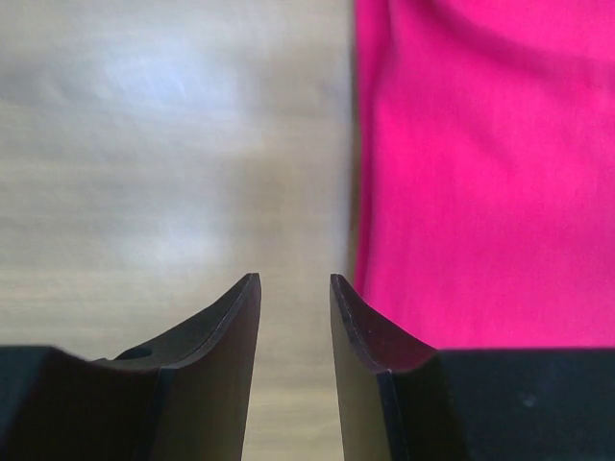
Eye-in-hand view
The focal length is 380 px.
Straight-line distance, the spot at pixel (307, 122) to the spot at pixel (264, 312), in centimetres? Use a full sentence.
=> The vector from the spot at pixel (307, 122) to the spot at pixel (264, 312) has a length of 10.8cm.
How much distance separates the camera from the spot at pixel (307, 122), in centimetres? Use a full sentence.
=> The z-distance from the camera to the spot at pixel (307, 122) is 18.3cm.
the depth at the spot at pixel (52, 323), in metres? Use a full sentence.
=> The z-distance from the camera to the spot at pixel (52, 323) is 0.209m.
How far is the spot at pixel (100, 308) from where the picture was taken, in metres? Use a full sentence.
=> Along the camera's viewing axis, the spot at pixel (100, 308) is 0.209m out.
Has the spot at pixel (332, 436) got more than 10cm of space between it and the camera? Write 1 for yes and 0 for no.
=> 1
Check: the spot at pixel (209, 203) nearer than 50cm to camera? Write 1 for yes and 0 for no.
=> 1
